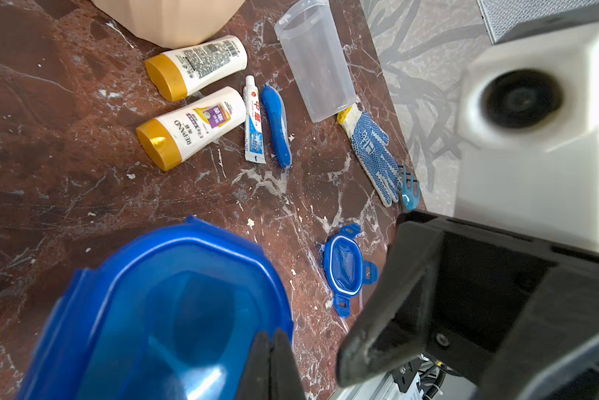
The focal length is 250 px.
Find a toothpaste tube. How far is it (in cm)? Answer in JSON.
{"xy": [253, 124], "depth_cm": 30.3}
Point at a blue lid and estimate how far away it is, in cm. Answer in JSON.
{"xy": [351, 272], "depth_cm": 37.6}
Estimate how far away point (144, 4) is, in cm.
20.7
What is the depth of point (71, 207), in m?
0.188
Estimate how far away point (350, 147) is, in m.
0.456
